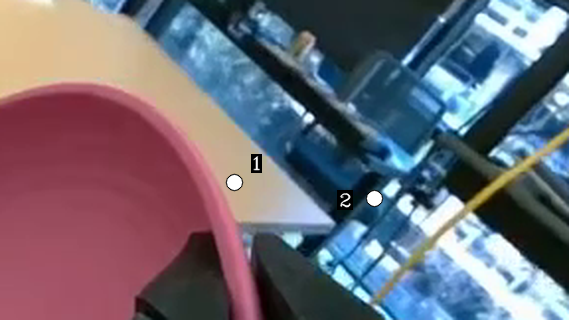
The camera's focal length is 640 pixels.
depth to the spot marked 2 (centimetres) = 220.8
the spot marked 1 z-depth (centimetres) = 108.1
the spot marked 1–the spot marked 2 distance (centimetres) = 119.0
